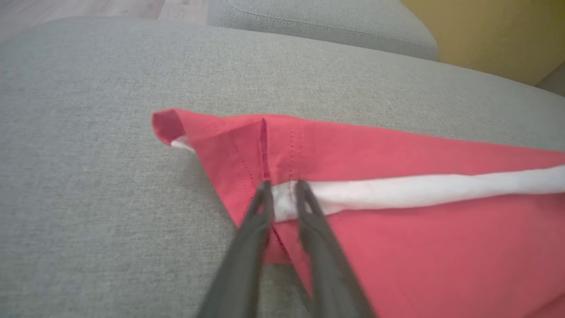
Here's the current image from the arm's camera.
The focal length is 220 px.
[request] Depth-wise, how much farther is pixel (191, 94) than pixel (171, 202) in centimeters?
[reply] 5.1
[request] Need the closer of pixel (479, 87) and pixel (425, 92) to the camera.
[reply] pixel (425, 92)
[request] Order pixel (264, 69) and pixel (123, 161) by distance to the camera: which is closest?
[reply] pixel (123, 161)
